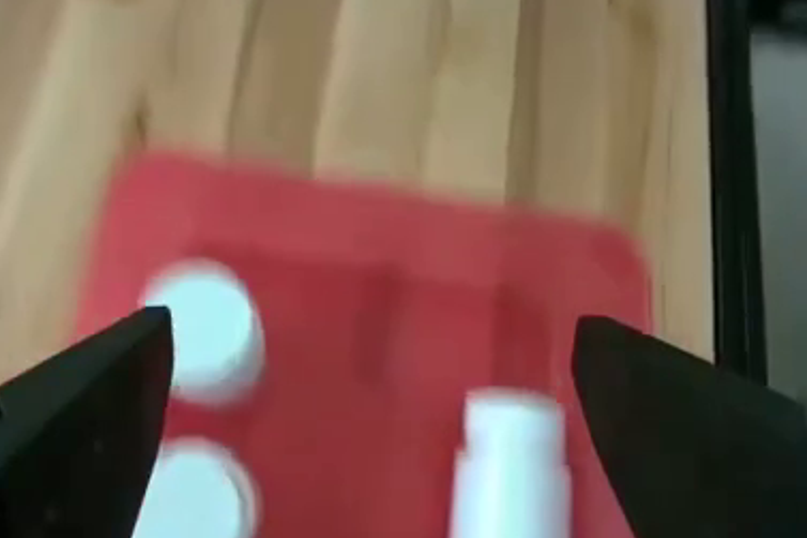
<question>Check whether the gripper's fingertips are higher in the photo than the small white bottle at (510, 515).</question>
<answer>Yes.</answer>
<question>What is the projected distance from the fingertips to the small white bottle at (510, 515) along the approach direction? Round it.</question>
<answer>~3 inches.</answer>
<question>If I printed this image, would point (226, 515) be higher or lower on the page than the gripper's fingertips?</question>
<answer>Lower.</answer>
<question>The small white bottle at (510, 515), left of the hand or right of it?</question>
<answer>Right.</answer>
